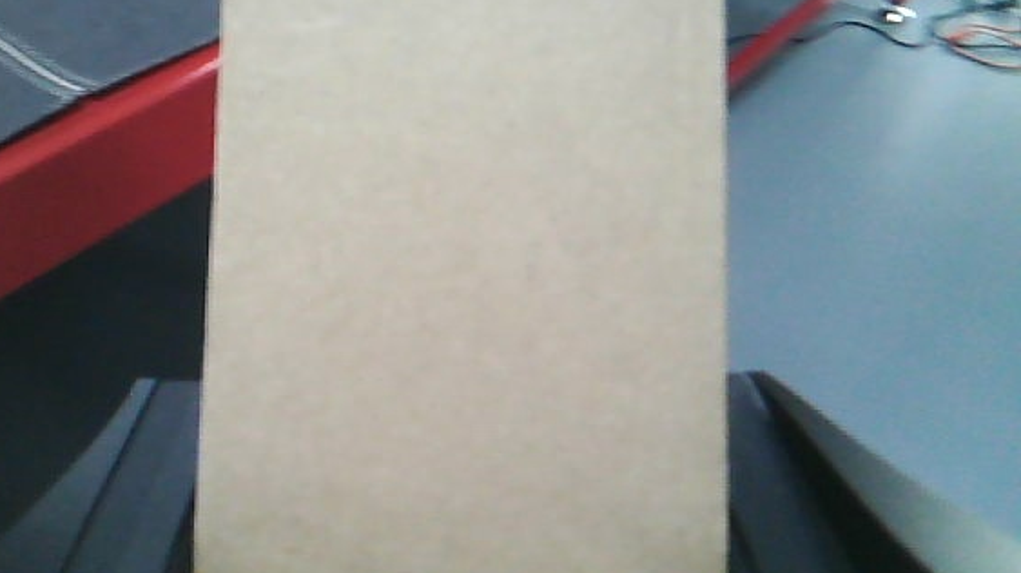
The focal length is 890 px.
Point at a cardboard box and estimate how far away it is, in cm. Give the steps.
Location: (468, 242)
Endpoints: (213, 221), (724, 221)
Span in pixels = 724 - 213 = 511 px
Real span ≈ 4.8 cm
Distance from the camera = focal length * real span / span in pixels = 890 * 4.8 / 511 = 8.4 cm
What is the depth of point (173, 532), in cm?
8.1
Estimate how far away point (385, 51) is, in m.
0.08
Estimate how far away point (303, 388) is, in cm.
8.3
